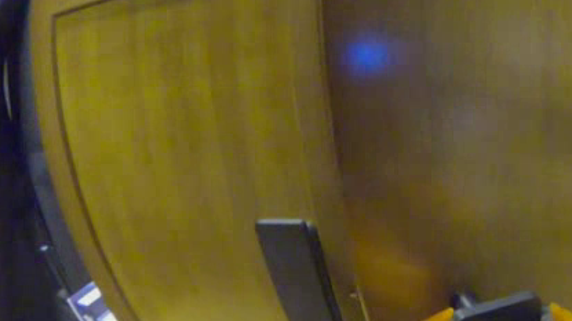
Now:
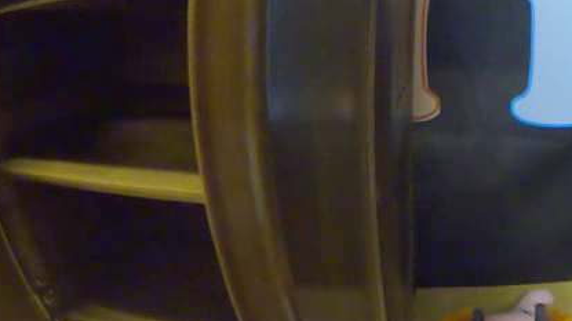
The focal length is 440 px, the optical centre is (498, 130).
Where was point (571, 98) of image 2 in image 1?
out of view
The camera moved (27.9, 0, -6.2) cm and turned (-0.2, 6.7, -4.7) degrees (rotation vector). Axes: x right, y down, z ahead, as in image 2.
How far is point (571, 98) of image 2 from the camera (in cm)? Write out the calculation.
Match in image 1: out of view, so can't triangulate
Depth ~ 75.0 cm
